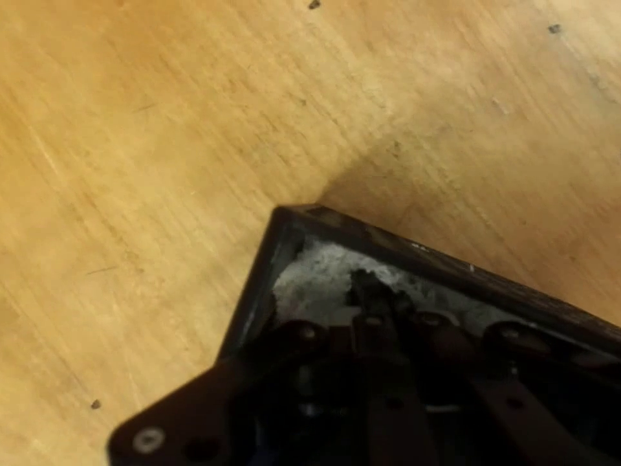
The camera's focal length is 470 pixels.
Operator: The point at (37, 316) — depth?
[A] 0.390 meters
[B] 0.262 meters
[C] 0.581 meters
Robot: B
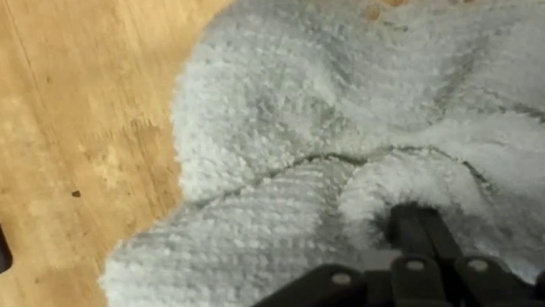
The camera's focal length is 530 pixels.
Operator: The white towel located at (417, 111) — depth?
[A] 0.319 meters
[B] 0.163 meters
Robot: B
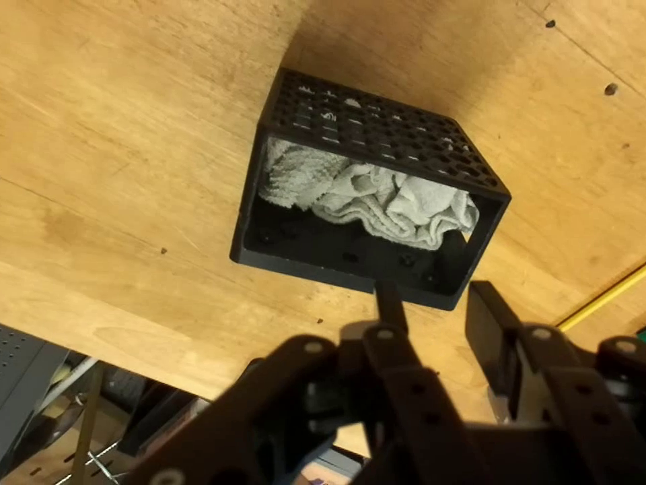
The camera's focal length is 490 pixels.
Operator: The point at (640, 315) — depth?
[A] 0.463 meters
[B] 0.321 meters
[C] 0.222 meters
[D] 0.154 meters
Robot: A
